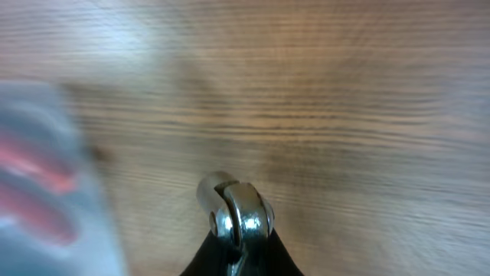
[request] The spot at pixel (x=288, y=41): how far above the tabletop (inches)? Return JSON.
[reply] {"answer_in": 0.0}
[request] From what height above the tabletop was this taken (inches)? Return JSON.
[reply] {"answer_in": 4.0}
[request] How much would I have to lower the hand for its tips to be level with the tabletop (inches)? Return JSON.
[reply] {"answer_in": 0.9}
